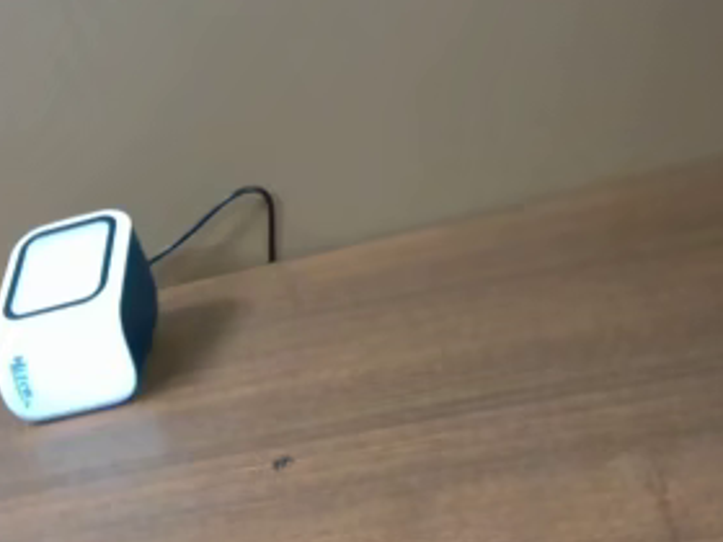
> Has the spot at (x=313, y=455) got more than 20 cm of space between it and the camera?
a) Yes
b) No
a) Yes
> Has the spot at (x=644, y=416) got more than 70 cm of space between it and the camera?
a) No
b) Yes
a) No
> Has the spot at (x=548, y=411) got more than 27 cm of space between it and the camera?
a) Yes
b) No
a) Yes
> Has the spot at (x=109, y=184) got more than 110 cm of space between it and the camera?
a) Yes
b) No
b) No
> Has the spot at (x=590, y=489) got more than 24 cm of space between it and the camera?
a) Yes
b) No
a) Yes
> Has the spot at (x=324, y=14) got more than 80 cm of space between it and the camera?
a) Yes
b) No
b) No
